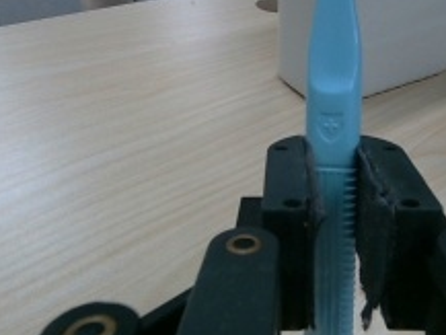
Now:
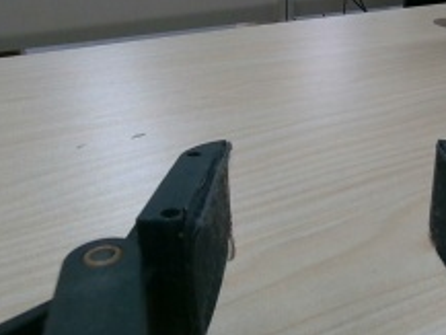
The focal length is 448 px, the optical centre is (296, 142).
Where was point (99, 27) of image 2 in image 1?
out of view
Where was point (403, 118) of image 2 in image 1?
[199, 140]
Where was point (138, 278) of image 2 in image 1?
on the gripper
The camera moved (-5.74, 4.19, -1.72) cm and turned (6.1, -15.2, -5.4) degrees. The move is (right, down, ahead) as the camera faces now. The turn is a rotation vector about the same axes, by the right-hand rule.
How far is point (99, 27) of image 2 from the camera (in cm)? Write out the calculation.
Same point in image 1: out of view, so can't triangulate
Depth: about 141.8 cm
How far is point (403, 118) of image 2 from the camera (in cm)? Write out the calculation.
Same point in image 1: (199, 140)
Lens distortion: small
Corrected for the turn = (199, 140) rotated by (-6.1, 15.2, 5.4) degrees = (317, 184)
Disparity in x = 317 - 403 = -86 px
Pixels from centre = 317 - 296 = 21 px
Depth = (focal length * move right - pixels from centre * move ahead) / disparity = (448 * (-5.74) - 21 * (-1.72)) / (-86) = (-2571.52 - (-36.12)) / (-86) = -2535.4 / (-86) = 29.5 cm
